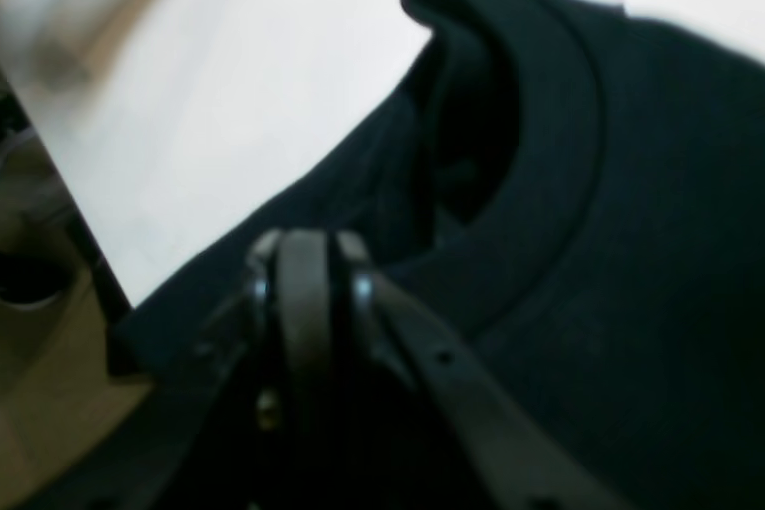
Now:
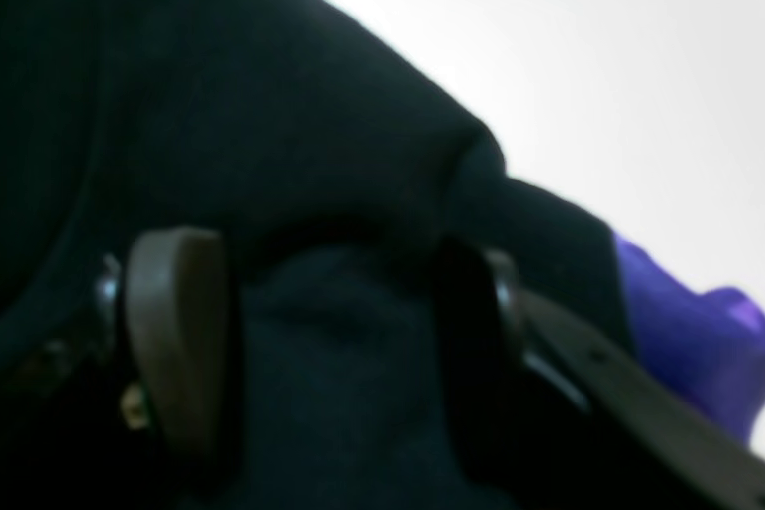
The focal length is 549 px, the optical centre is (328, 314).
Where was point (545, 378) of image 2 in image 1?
on the gripper
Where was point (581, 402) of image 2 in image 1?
on the gripper
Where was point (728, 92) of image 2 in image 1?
out of view
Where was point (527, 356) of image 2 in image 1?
on the gripper
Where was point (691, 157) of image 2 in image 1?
out of view
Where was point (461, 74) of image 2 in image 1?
out of view
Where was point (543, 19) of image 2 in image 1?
out of view
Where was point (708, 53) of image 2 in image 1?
out of view
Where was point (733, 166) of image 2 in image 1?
out of view
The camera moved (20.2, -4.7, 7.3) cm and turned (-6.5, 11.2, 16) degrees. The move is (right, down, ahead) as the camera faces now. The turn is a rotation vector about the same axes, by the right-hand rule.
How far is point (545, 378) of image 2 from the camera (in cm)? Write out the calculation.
Same point in image 1: it moves with the camera, so can't triangulate
Depth by eye ≈ 7.7 cm
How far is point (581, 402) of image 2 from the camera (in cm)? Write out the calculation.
Same point in image 1: it moves with the camera, so can't triangulate
Depth by eye ≈ 7.0 cm
